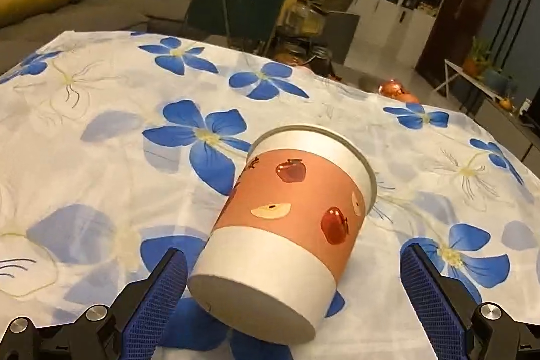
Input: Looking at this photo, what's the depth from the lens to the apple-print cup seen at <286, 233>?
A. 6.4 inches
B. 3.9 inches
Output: B
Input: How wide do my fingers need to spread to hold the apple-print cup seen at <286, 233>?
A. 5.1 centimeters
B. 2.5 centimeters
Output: A
